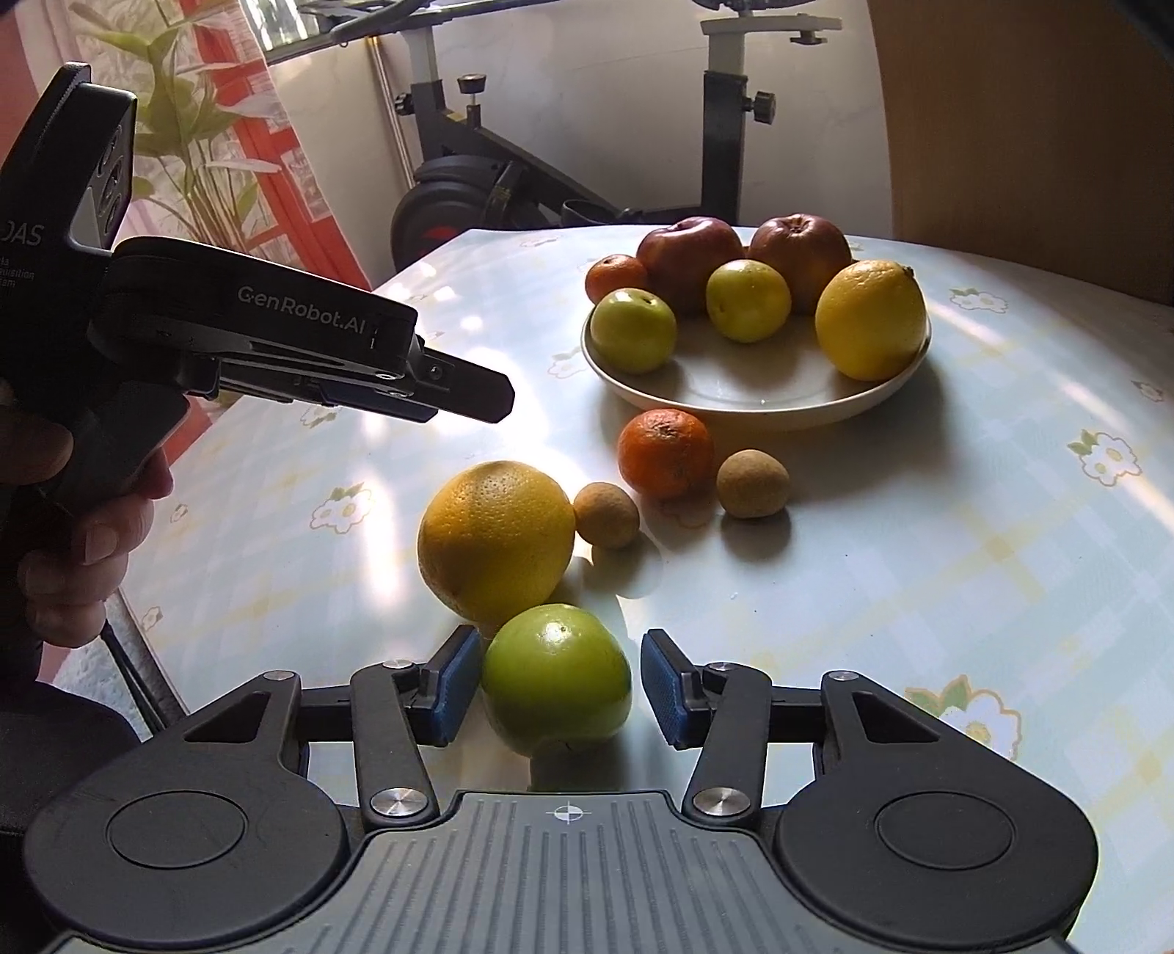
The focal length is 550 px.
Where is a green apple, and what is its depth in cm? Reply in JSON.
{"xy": [557, 680], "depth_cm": 11.9}
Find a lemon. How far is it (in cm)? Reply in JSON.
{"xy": [871, 319], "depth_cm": 20.6}
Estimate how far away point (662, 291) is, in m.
0.307
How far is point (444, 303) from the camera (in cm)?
47.8
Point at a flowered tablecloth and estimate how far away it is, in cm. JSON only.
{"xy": [917, 558], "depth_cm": 17.6}
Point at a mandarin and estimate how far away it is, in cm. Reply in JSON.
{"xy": [665, 453], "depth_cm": 21.3}
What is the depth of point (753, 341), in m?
0.277
